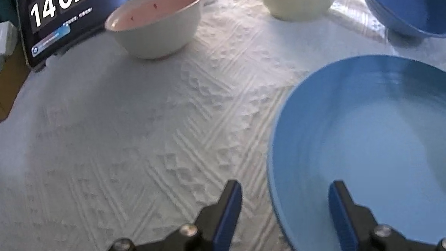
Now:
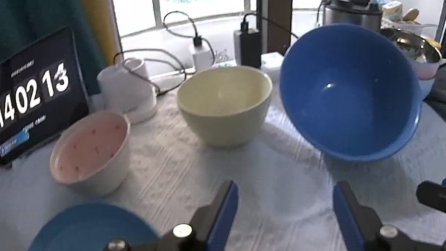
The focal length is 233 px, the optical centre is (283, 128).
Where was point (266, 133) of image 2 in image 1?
[332, 16]
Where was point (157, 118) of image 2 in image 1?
[219, 2]
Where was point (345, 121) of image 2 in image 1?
[404, 15]
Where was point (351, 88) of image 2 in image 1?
out of view
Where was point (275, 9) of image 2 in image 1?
out of view
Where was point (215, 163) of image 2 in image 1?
[288, 30]
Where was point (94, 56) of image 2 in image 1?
out of view
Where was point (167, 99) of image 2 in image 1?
out of view
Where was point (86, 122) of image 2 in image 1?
out of view
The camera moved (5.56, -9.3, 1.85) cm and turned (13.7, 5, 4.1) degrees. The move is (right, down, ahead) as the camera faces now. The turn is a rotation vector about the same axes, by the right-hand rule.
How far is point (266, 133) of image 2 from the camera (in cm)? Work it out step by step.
Match in image 1: (332, 16)
Lens distortion: too large to triangulate
Depth ≈ 30.7 cm
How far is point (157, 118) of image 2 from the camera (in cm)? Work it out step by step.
Match in image 1: (219, 2)
Lens distortion: too large to triangulate
Depth ≈ 32.3 cm
